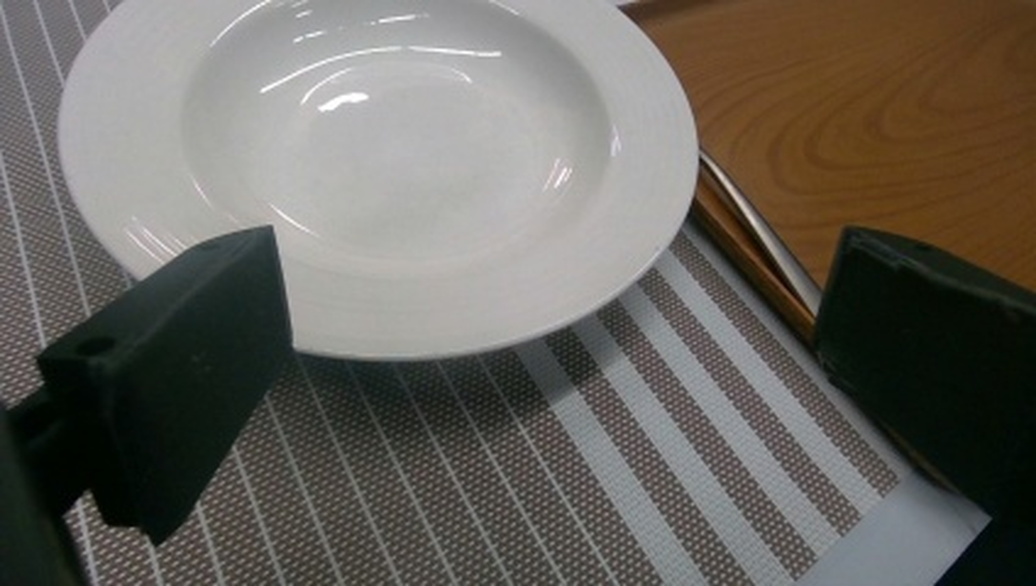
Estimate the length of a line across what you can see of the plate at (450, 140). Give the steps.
Real size ≈ 19.4 cm
Edge pixels: (67, 179), (695, 179)
Size in pixels = 695 - 67 = 628 px
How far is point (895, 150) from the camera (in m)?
0.26
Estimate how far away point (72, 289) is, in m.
0.17
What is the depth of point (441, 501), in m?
0.15
